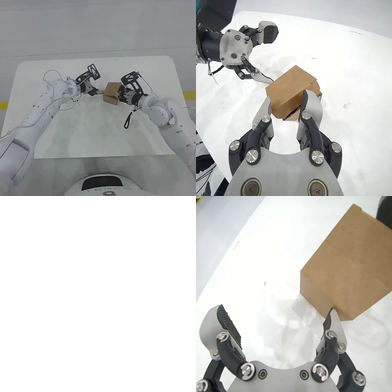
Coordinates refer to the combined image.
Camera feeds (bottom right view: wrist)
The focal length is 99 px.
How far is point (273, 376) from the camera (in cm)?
5.7
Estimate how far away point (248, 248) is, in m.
0.25
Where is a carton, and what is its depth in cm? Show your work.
Pixel: (356, 276)
Edges: (321, 244), (385, 295)
Apparent size = √((385 − 321)² + (295 − 244)²) = 82 px
Physical size ≈ 8.4 cm
Distance from the camera = focal length × physical size / apparent size = 99 × 8.4 / 82 = 10.1 cm
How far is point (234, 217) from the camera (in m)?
1.31
